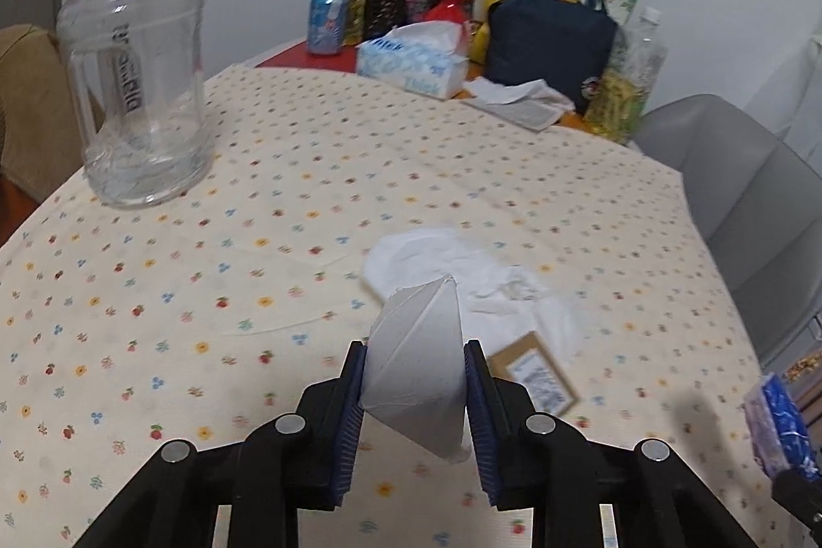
Q1. Imagine the robot picked up the white tissue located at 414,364 and placed it at the tissue box located at 414,66. Would it have moved the object closer to the camera or farther from the camera?
A1. farther

Q2. Judging by depth from the camera, is the navy bag located at 547,38 farther or closer than the white tissue?
A2. farther

Q3. Left or right: which way does the white tissue travel to reach the navy bag located at 547,38 in this shot?
A3. right

Q4. With the navy bag located at 547,38 as the goal, is the required motion of the tissue box located at 414,66 to the left or to the right in the image?
A4. right

Q5. Does the white tissue come in wider than 6 centimetres? Answer yes or no.
A5. no

